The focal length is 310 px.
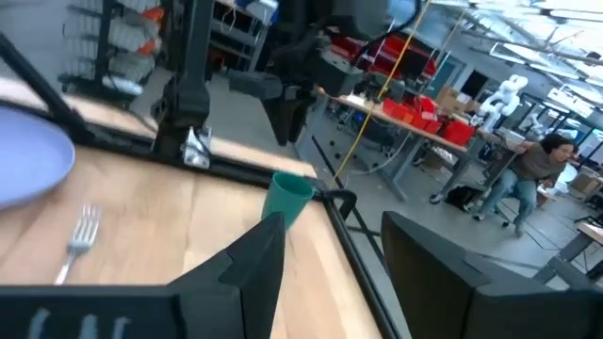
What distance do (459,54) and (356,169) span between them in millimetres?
3070

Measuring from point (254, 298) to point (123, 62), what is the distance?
10.248 feet

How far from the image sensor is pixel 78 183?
47.0cm

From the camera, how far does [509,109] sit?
3.010 metres

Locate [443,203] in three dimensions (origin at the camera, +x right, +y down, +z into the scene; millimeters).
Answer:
(1682, 396, 3636)

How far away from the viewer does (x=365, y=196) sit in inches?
115.01

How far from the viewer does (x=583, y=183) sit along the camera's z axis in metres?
4.528

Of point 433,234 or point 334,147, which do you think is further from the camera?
point 334,147

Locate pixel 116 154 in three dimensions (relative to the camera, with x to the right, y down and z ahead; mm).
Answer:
(-347, -30, 563)

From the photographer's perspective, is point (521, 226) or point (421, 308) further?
point (521, 226)

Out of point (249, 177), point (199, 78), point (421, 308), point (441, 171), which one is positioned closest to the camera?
point (421, 308)

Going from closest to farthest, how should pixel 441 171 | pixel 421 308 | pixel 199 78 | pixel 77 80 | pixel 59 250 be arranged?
pixel 421 308, pixel 59 250, pixel 199 78, pixel 77 80, pixel 441 171

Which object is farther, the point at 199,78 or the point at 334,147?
the point at 334,147

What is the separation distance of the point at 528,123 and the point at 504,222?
165.9cm

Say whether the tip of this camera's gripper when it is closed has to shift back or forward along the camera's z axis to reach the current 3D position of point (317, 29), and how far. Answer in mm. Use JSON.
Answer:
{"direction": "forward", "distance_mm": 245}

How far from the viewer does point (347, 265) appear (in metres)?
0.573

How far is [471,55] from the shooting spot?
484.7cm

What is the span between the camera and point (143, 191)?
0.514m

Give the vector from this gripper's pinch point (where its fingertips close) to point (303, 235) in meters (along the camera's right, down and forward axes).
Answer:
(-0.009, 0.109, 0.488)

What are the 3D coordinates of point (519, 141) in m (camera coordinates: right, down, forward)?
(2.318, -0.311, 3.230)

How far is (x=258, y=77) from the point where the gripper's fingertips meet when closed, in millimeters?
282

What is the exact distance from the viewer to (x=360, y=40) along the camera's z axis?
1.107 ft

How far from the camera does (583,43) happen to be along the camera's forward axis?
4.065 meters

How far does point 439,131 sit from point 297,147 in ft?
4.639

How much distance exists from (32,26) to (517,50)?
596.7cm

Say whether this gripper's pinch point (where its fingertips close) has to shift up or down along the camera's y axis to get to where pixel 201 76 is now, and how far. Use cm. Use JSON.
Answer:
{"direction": "up", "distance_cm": 18.9}

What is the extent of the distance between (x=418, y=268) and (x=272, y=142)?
3.080 meters
